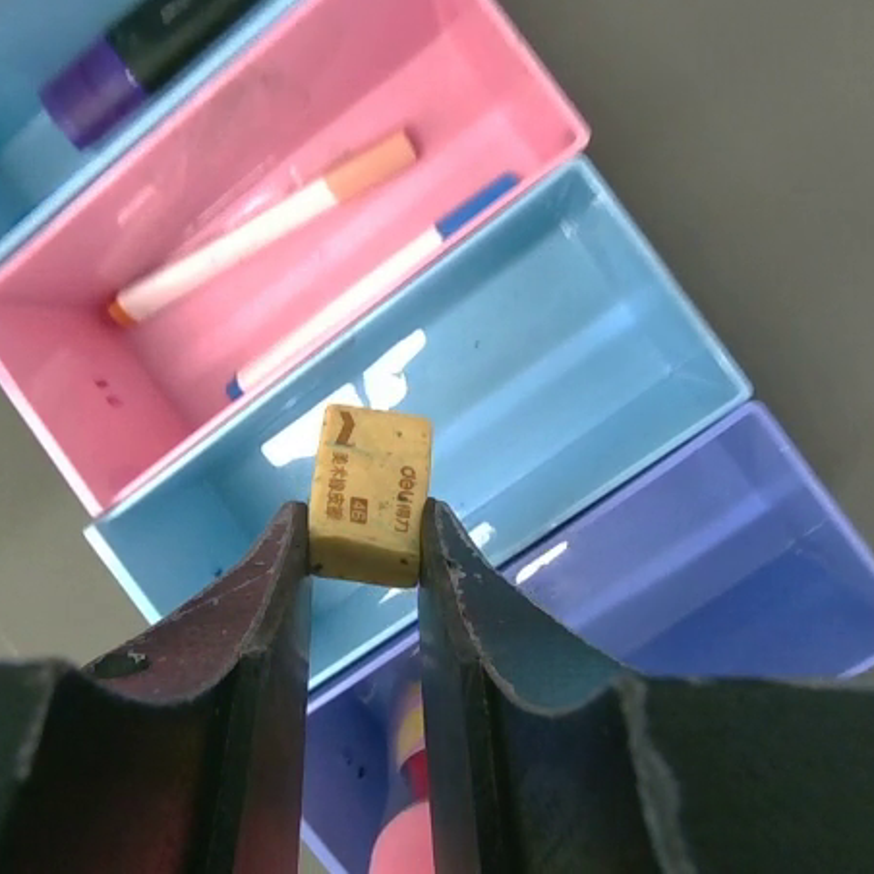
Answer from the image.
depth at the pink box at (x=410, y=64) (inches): 10.1
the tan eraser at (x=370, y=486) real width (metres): 0.021
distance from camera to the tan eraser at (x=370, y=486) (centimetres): 14.1
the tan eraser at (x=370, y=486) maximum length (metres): 0.033
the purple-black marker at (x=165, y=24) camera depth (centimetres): 25.5
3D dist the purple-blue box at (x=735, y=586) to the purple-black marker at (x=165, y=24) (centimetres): 27.2
